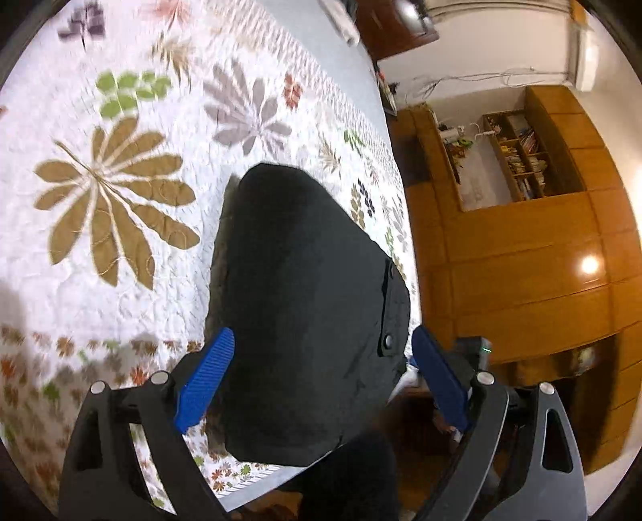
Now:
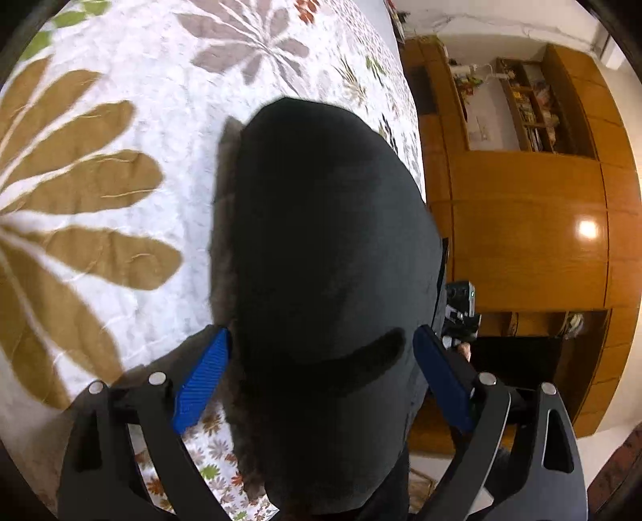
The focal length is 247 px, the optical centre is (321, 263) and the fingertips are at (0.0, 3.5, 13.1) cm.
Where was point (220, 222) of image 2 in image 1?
[223, 228]
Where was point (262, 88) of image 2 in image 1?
[254, 158]
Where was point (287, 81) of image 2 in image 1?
[272, 154]
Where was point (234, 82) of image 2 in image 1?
[237, 153]
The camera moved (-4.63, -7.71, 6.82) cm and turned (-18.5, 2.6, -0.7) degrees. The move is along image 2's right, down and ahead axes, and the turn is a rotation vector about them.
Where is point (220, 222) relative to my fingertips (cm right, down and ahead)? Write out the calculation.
Match in image 1: (223, 228)
Lens distortion: small
With the camera's turn undone = (223, 228) rotated by (18.5, -2.6, 0.7) degrees = (199, 136)
Parallax in y = 136 - 222 = -86 px
Pixels from centre = 136 - 263 = -127 px
Depth = (focal length * move down - pixels from centre * move ahead) / parallax = (247 * (-7.71) - (-127) * 6.82) / (-86) = (-1904.37 - (-866.14)) / (-86) = -1038.23 / (-86) = 12.1 cm
Right of the camera: about -5.3 cm
Down from the camera: about -2.1 cm
From the fingertips = (right, down, depth) - fingertips = (-5.3, -2.1, 12.1) - (0.0, 3.5, 13.1) = (-5.3, -5.6, -1.0) cm
Between the fingers? no
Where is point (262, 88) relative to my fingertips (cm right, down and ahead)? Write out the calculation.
Match in image 1: (254, 158)
Lens distortion: too large to triangulate
Depth: about 13.5 cm
Right of the camera: about -4.1 cm
Down from the camera: about -12.1 cm
From the fingertips = (right, down, depth) - fingertips = (-4.1, -12.1, 13.5) - (0.0, 3.5, 13.1) = (-4.1, -15.6, 0.4) cm
Between the fingers? no
